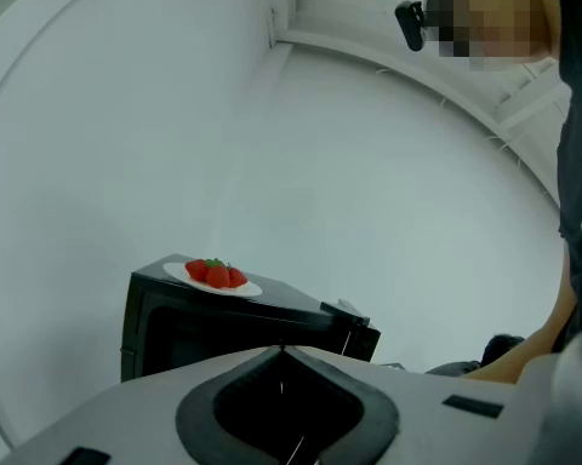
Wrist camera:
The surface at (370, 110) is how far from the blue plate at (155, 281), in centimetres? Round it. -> Blue plate not visible
Point to the strawberry plate, then give the depth in centimetres. -> (212, 275), 23 centimeters
